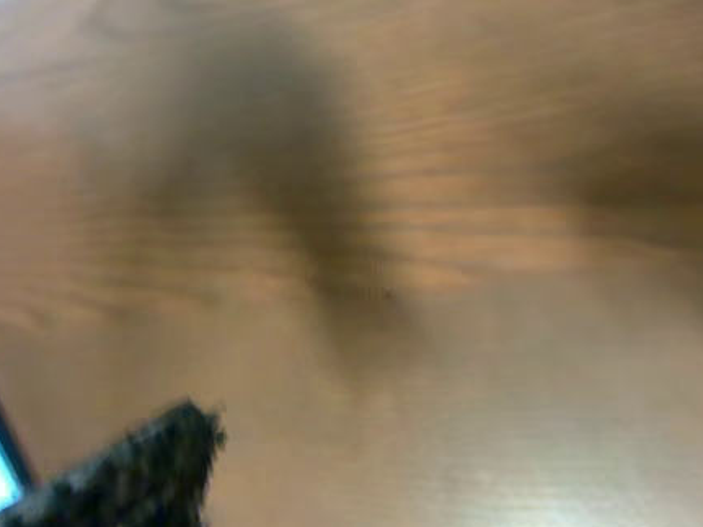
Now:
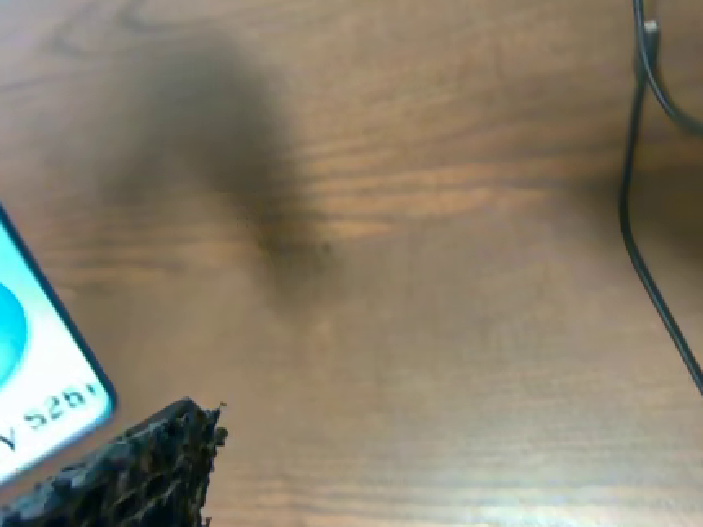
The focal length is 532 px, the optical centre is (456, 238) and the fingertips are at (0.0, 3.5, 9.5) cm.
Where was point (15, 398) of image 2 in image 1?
out of view
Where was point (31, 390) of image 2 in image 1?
out of view
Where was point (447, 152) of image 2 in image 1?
[551, 186]
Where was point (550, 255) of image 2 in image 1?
[692, 341]
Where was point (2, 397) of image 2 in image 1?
out of view
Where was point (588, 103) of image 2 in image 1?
out of view
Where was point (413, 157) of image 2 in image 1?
[504, 188]
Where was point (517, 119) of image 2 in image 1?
[653, 150]
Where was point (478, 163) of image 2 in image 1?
[595, 206]
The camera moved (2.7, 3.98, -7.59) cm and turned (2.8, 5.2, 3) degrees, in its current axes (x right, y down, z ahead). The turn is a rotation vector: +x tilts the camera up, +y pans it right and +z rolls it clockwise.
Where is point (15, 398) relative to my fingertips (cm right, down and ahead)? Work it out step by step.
Match in image 1: out of view, so can't triangulate
Estimated depth ≈ 20.1 cm
Right of the camera ≈ -16.9 cm
Down from the camera ≈ 6.1 cm
From the fingertips = (right, down, depth) - fingertips = (-16.9, 6.1, 20.1) - (0.0, 3.5, 9.5) = (-16.9, 2.6, 10.6) cm
Between the fingers? no
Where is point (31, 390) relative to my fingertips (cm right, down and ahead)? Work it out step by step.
Match in image 1: out of view, so can't triangulate
Estimated depth ≈ 20.3 cm
Right of the camera ≈ -16.5 cm
Down from the camera ≈ 5.9 cm
From the fingertips = (right, down, depth) - fingertips = (-16.5, 5.9, 20.3) - (0.0, 3.5, 9.5) = (-16.5, 2.4, 10.8) cm
Between the fingers? no
